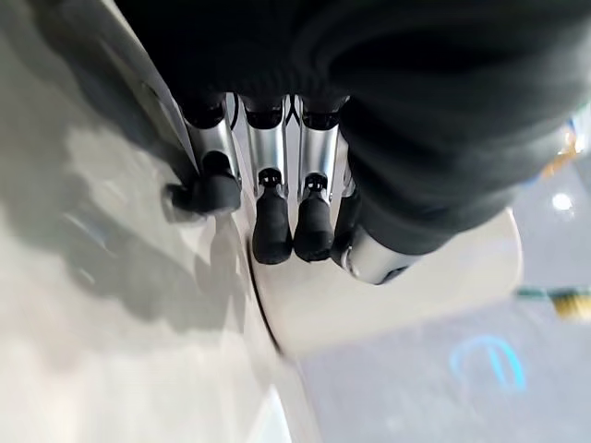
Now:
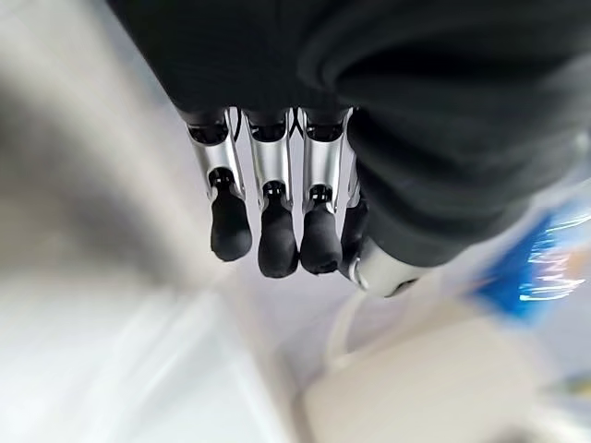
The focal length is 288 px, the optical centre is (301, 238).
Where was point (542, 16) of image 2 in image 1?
on the gripper
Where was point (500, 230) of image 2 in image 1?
on the gripper
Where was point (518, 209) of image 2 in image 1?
on the gripper
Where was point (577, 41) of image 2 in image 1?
on the gripper
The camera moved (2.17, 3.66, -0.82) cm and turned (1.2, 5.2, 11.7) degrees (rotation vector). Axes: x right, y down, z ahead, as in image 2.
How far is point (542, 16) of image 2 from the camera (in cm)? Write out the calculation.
Match in image 1: it moves with the camera, so can't triangulate
Estimated depth: about 3.8 cm
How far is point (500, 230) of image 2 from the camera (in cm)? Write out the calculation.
Match in image 1: it moves with the camera, so can't triangulate
Estimated depth: about 7.0 cm
